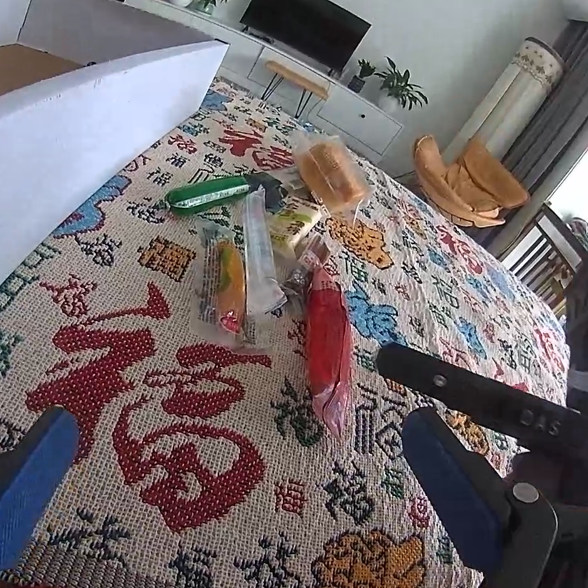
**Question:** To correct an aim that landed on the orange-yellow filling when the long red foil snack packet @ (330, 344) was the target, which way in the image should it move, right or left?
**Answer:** right

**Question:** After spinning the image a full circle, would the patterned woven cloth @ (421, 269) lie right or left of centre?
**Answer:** right

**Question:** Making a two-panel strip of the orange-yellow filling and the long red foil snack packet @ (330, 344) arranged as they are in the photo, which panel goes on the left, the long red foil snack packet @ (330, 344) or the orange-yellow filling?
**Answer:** the orange-yellow filling

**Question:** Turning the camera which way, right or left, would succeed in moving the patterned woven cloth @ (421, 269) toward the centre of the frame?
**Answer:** right

